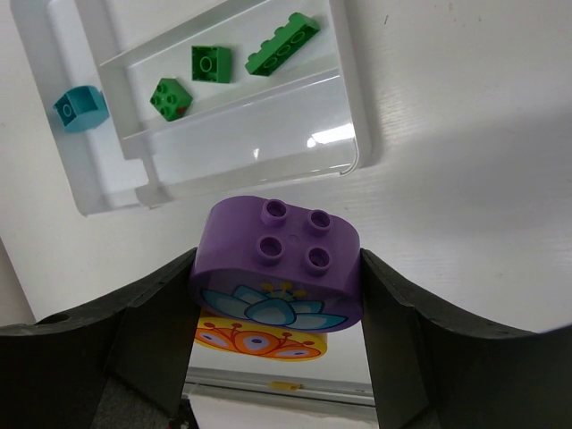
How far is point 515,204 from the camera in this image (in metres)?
0.270

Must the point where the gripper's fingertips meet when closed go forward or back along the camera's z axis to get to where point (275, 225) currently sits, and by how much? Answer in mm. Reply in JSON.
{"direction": "back", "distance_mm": 31}

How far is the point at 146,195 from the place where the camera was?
1.343ft

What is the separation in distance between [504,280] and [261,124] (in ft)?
0.841

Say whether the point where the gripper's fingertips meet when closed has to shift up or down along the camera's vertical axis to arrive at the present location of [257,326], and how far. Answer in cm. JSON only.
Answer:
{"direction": "down", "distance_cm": 2.6}

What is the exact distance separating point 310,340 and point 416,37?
0.241 metres

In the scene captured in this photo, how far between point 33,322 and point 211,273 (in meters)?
0.767

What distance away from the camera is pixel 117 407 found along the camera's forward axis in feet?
0.250

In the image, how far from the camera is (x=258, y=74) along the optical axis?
0.311 metres

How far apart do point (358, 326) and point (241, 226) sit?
0.925 ft

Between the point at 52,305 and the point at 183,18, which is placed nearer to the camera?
the point at 183,18

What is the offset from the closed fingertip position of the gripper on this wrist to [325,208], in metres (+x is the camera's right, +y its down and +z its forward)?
(0.037, -0.022, 0.192)

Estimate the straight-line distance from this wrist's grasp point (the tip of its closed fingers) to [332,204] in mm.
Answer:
194

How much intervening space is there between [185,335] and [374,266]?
0.069 meters

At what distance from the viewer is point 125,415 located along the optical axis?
0.080 meters

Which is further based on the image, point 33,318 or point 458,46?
point 33,318

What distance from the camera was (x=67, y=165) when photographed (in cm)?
44.0

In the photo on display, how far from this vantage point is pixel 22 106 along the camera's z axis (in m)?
0.509

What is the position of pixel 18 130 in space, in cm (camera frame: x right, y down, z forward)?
(-42.1, -12.5, 52.9)

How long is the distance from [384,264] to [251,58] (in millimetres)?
239

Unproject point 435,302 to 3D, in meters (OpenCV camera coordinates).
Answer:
(0.037, 0.023, 0.090)

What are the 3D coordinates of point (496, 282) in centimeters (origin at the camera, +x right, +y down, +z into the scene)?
(17.0, 6.0, 29.2)

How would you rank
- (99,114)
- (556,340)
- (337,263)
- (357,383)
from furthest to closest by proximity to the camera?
(99,114) > (357,383) > (337,263) > (556,340)

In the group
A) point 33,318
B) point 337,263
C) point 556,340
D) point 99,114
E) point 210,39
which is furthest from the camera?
point 33,318

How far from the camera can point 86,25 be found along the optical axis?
0.366m

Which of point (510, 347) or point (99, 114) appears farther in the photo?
point (99, 114)

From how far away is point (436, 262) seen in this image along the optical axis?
309 millimetres
